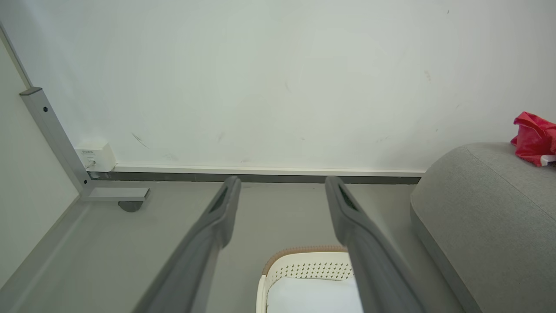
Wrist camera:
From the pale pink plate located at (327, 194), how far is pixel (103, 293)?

There isn't a pale pink plate in this view.

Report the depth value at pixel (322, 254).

Roughly 46.6 centimetres

